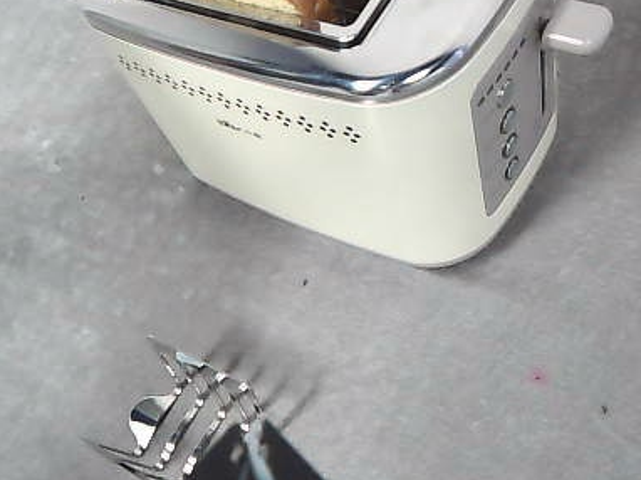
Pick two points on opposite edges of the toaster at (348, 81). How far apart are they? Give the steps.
Actual size ≈ 24.3 cm
Edge pixels: (126, 81), (556, 81)
Size in pixels = 556 - 126 = 430 px
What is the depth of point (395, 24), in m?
0.333
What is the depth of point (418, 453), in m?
0.428
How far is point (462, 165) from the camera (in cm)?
37.6
